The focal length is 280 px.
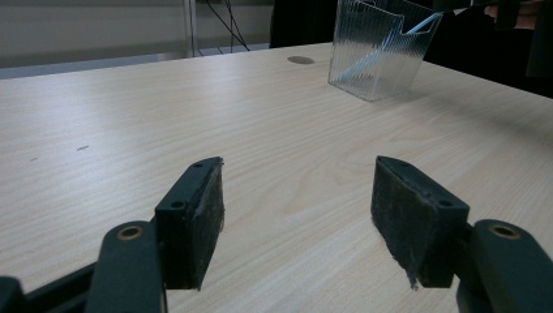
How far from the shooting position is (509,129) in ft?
1.117

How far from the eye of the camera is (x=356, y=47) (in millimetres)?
353

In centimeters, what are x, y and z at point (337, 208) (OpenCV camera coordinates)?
(4.3, 3.7, 20.3)

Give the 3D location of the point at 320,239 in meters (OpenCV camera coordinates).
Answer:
(0.027, 0.052, 0.178)

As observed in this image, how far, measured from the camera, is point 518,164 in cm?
27.4

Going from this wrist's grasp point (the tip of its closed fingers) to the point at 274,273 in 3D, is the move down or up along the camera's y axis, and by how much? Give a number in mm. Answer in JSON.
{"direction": "down", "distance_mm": 57}

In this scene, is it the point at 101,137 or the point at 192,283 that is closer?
the point at 192,283

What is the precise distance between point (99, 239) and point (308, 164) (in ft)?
0.517

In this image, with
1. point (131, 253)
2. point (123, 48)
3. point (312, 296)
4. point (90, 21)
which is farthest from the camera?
point (123, 48)

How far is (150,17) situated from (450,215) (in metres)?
1.609

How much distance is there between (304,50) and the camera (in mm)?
567

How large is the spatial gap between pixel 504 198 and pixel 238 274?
0.222 meters

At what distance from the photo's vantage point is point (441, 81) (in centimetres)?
47.6

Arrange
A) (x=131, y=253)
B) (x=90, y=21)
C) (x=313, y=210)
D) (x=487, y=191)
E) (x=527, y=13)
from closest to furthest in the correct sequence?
(x=131, y=253) < (x=313, y=210) < (x=487, y=191) < (x=527, y=13) < (x=90, y=21)

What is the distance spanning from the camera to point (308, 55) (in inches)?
21.20

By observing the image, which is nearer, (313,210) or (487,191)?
(313,210)

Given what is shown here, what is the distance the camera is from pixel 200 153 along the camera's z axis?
242 mm

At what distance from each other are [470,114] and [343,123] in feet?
0.624

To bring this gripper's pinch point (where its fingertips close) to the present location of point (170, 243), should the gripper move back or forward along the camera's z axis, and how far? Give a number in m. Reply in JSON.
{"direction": "back", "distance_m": 0.044}

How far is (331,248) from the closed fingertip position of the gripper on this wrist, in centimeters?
8.1

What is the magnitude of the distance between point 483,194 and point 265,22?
5.797 feet

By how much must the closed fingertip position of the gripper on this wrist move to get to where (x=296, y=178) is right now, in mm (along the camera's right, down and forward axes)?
(7, 10, 113)

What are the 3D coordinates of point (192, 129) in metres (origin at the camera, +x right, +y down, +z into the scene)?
(-0.081, -0.026, 0.273)

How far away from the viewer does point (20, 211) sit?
0.174 metres

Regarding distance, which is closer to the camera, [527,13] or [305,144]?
[305,144]

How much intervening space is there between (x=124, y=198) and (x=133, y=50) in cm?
144.5

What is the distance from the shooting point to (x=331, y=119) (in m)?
0.319
